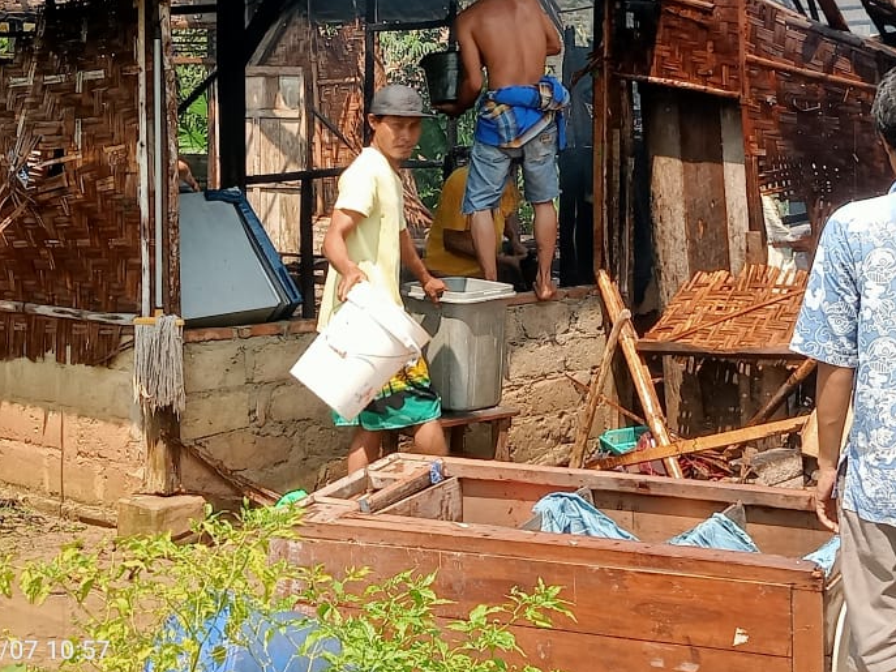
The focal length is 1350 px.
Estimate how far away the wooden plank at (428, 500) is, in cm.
489.1
